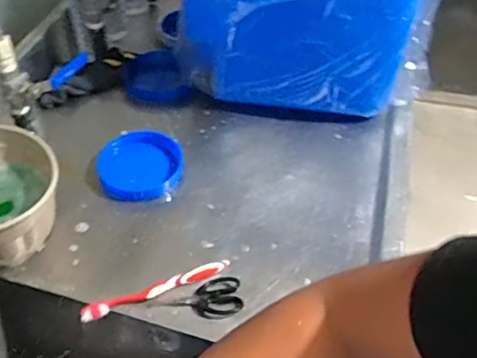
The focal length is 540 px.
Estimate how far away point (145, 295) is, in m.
0.64
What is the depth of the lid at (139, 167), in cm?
78.2
